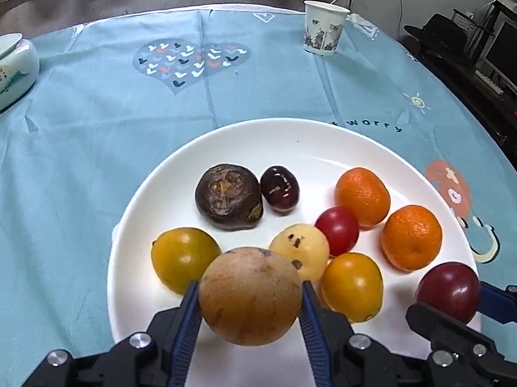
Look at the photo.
Q: Would a student be correct in claiming the camera is closer to the round tan fruit at (250, 295) than to the paper cup?
A: yes
Q: Would choosing the round tan fruit at (250, 295) be an error if the request was for whichever of the round tan fruit at (250, 295) and the small red tomato at (336, 229) is further left in the image?
A: no
Q: From the viewpoint of someone facing the lens, which side is the round tan fruit at (250, 295) on when compared to the small red tomato at (336, 229), right or left?
A: right
Q: Considering only the paper cup and the small red tomato at (336, 229), is the paper cup in the foreground or the background?
A: the background
Q: Scanning this photo from top to bottom, which do you reach first, the round tan fruit at (250, 295) or the paper cup?
A: the paper cup
Q: Treating the picture as a map oriented with south at the top, which is further south: the paper cup or the round tan fruit at (250, 295)?
A: the paper cup
